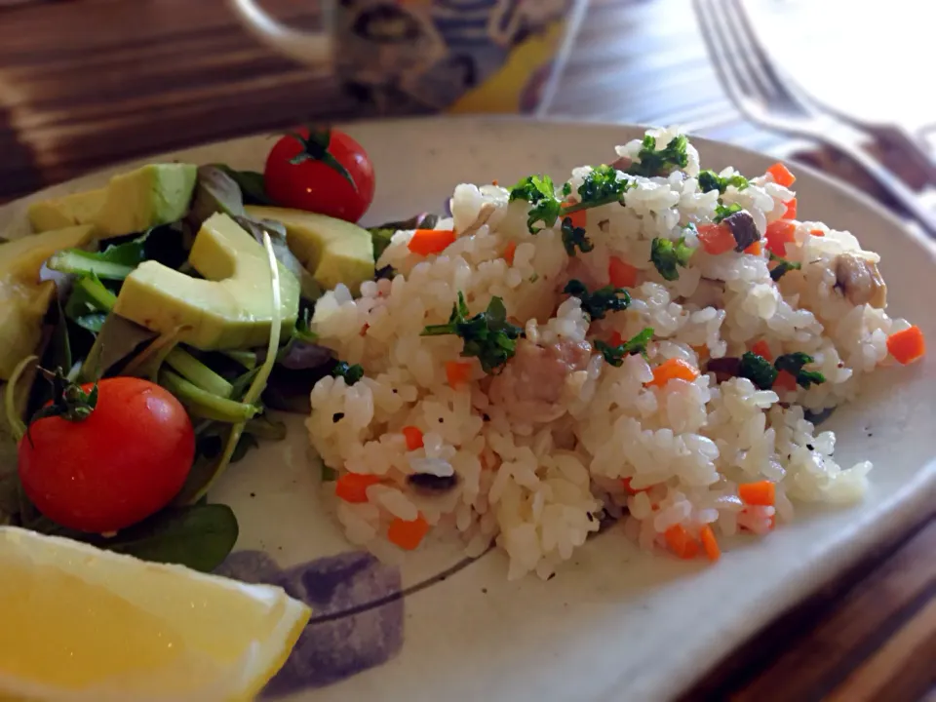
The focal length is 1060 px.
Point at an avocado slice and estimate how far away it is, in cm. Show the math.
Position in the image: (212, 295)
Edges: (118, 299), (297, 286)
Apparent span = √((297 - 118)² + (299 - 286)²) = 179 px
True span ≈ 3.7 cm
Distance from the camera = focal length × true span / apparent span = 1060 × 3.7 / 179 = 21.9 cm
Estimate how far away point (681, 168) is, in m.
0.231
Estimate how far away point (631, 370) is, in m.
0.206
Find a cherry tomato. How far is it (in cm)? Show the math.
Position in the image: (108, 457)
Edges: (28, 496), (190, 420)
Apparent span = √((190 - 28)² + (496 - 420)²) = 179 px
True span ≈ 3.2 cm
Distance from the camera = focal length × true span / apparent span = 1060 × 3.2 / 179 = 18.9 cm
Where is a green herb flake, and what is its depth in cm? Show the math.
Position in the image: (481, 332)
Edges: (429, 325), (516, 347)
Apparent span = √((516 - 429)² + (347 - 325)²) = 90 px
True span ≈ 1.7 cm
Distance from the camera = focal length × true span / apparent span = 1060 × 1.7 / 90 = 20.0 cm
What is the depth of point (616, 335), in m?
0.213
